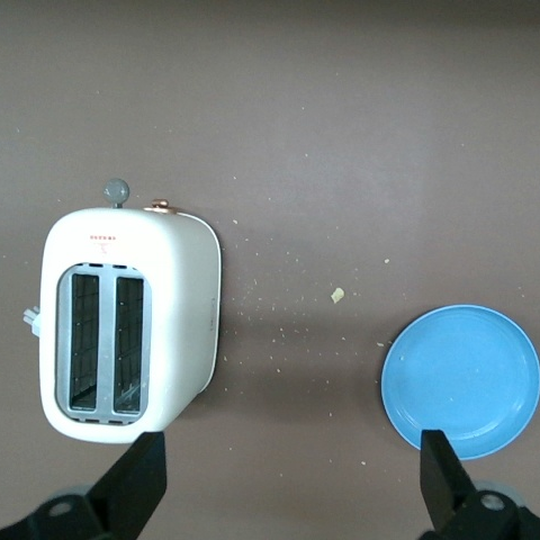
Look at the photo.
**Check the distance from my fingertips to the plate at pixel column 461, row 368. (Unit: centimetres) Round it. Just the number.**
44

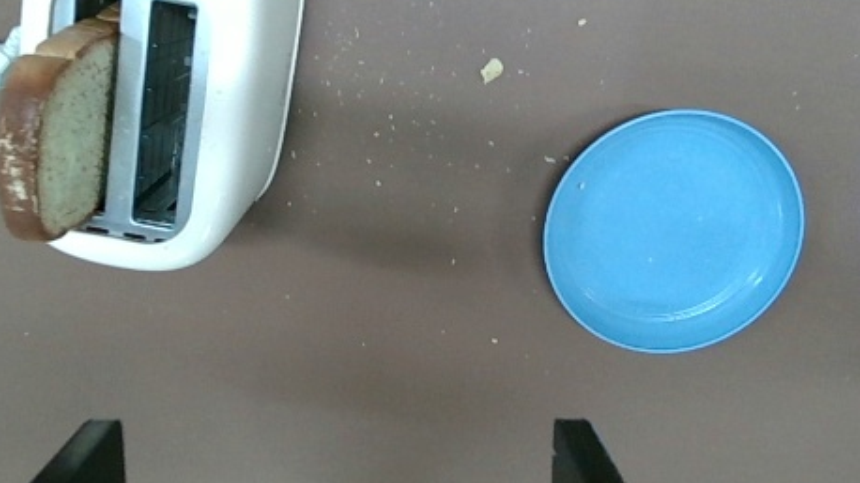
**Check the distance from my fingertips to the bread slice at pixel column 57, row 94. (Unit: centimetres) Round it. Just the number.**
25

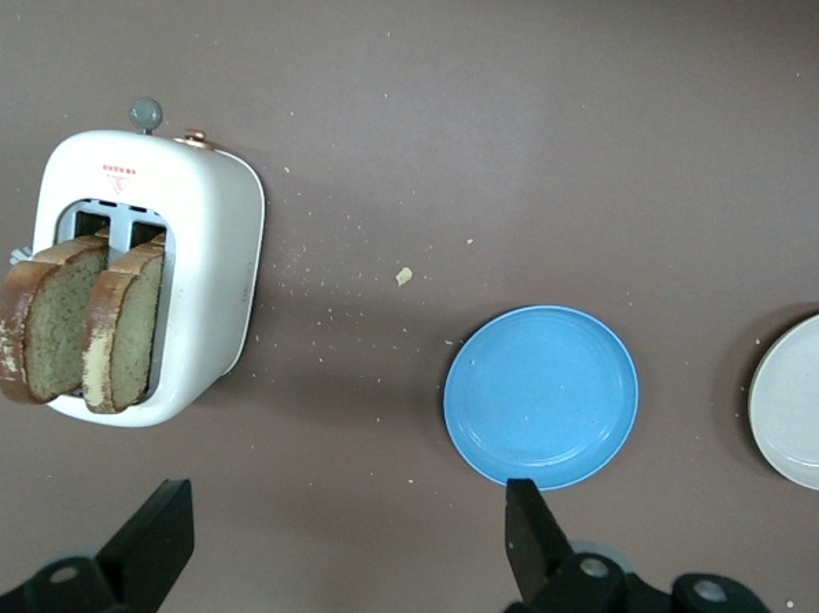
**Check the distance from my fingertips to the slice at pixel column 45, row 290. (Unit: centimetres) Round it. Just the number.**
27

